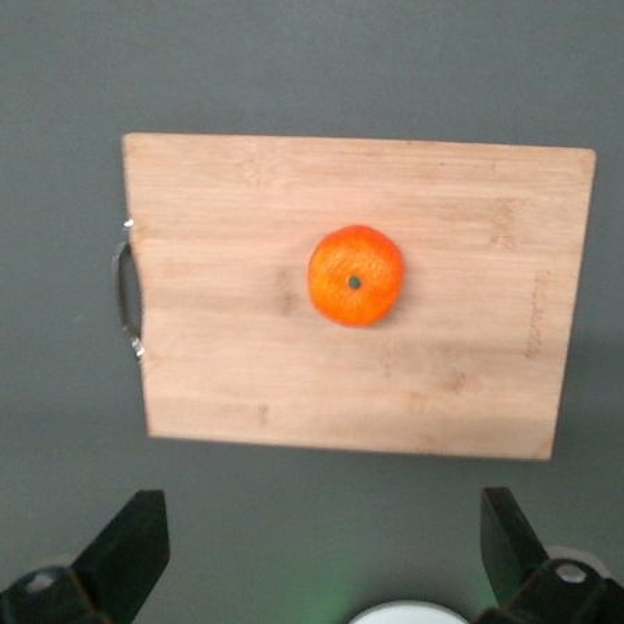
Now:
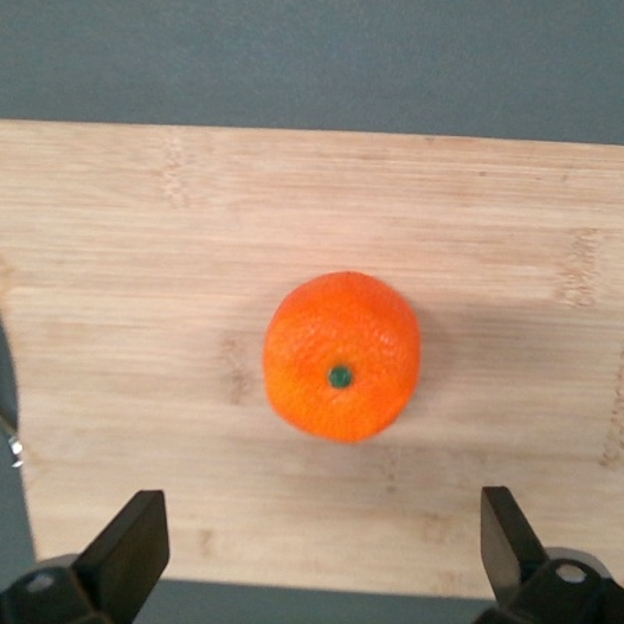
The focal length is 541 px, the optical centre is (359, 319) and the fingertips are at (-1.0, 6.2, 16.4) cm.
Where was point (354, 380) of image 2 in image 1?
[362, 284]
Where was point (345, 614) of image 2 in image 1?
[356, 471]
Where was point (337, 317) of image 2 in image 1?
[352, 247]
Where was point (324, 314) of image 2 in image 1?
[345, 245]
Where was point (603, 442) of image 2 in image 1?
[527, 341]
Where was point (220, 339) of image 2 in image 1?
[276, 272]
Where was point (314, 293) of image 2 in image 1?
[338, 236]
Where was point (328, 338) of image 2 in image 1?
[347, 259]
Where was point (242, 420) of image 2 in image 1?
[289, 327]
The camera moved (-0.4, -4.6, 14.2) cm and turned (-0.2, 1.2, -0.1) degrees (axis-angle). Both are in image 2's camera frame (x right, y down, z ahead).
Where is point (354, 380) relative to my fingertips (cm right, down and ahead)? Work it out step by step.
In image 1: (362, 284)
Lens distortion: small
Without the rotation = (362, 284) rotated by (0.2, -1.2, 0.1) degrees = (351, 282)
Shift in y = 282 - 380 = -98 px
Pixels from centre = 282 - 319 = -37 px
Depth = (focal length × move down - pixels from centre × move ahead) / shift = (541 × (-4.6) - (-37) × 14.2) / (-98) = (-2488.6 - (-525.4)) / (-98) = -1963.2 / (-98) = 20.0 cm
Right of the camera = (x - centre x) × depth / focal length = (354 - 359) × 20.0 / 541 = -0.2 cm
Down from the camera = (y - centre y) × depth / focal length = (380 - 319) × 20.0 / 541 = 2.3 cm
From the fingertips = (right, down, depth) - fingertips = (-0.2, 2.3, 20.0) - (-1.0, 6.2, 16.4) = (0.8, -3.9, 3.6) cm
Would closing now pinch that exact spot? no
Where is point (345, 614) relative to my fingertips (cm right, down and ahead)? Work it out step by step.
In image 1: (356, 471)
Lens distortion: small
Without the rotation = (356, 471) rotated by (0.2, -1.2, 0.1) degrees = (344, 469)
Shift in y = 469 - 614 = -145 px
Pixels from centre = 469 - 319 = 150 px
Depth = (focal length × move down - pixels from centre × move ahead) / shift = (541 × (-4.6) - 150 × 14.2) / (-145) = (-2488.6 - 2130) / (-145) = -4618.6 / (-145) = 31.9 cm
Right of the camera ≈ -0.9 cm
Down from the camera ≈ 17.6 cm
From the fingertips = (right, down, depth) - fingertips = (-0.9, 17.6, 31.9) - (-1.0, 6.2, 16.4) = (0.1, 11.4, 15.5) cm
Would closing now pinch that exact spot? no
